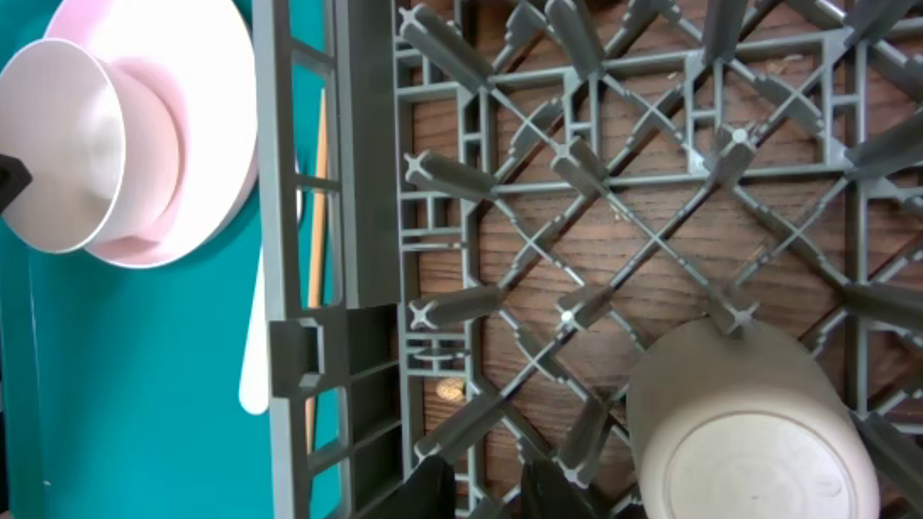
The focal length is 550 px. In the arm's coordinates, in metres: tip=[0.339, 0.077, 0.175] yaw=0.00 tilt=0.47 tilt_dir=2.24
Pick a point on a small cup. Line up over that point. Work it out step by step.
Small cup: at (77, 117)
Spot straight below the gripper: (599, 336)
Gap right in the image: about -0.324 m
Gap up in the image: about 0.121 m
Image right, in the arm's axes = (cos(yaw), sin(yaw)) = (cos(0.00), sin(0.00)) = (1.000, 0.000)
Image up, in the arm's axes = (-sin(yaw), cos(yaw)) = (0.000, 1.000)
Move = gap right * image right + gap up * image up = -0.324 * (1.000, 0.000) + 0.121 * (0.000, 1.000) = (-0.324, 0.121) m
Goal = tip + move = (0.339, 0.077) + (-0.324, 0.121) = (0.015, 0.198) m
Length of the move = sqrt((-0.324)^2 + 0.121^2) = 0.346 m
Lined up to begin with (within 0.02 m)? 0.346 >= 0.02, so no
